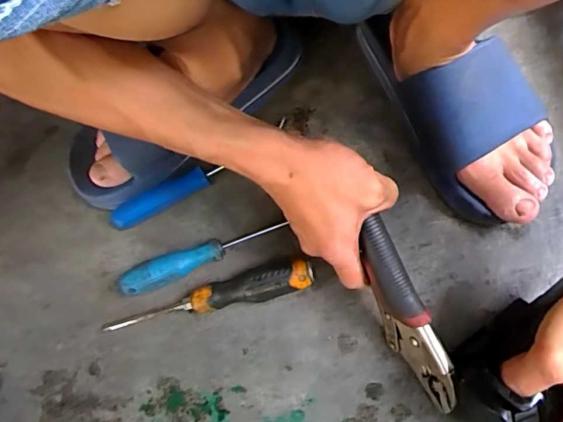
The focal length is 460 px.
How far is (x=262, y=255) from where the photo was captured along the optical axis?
45.3cm

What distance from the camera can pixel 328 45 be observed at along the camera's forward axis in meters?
0.522

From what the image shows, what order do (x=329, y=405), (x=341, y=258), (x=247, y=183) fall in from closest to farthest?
(x=341, y=258) < (x=329, y=405) < (x=247, y=183)

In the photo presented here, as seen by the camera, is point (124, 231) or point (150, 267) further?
point (124, 231)

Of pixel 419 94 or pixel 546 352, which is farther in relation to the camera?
pixel 419 94

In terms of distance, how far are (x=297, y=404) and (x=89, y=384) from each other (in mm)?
191

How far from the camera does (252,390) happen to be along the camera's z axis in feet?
1.318

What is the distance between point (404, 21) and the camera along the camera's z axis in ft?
1.295

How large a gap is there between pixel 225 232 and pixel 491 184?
25.6cm

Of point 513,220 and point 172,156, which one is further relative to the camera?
point 172,156

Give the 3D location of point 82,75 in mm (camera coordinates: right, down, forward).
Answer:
(-123, -84, 293)

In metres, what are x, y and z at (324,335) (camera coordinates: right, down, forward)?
(0.039, 0.112, 0.410)

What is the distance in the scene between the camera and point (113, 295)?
45.6 centimetres

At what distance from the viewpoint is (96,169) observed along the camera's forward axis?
47.0cm

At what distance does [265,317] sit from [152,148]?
0.208 metres

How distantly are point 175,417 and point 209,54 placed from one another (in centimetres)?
31.4

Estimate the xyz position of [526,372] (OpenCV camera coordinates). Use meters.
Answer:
(0.157, 0.103, 0.283)

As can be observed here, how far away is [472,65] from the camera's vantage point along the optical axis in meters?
0.389

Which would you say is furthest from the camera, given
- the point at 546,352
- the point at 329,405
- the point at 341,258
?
the point at 329,405

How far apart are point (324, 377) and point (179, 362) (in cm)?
13.0

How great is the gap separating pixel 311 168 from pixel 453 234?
0.181m

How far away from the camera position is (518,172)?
1.298 feet

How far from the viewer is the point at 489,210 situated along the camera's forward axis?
0.400 meters
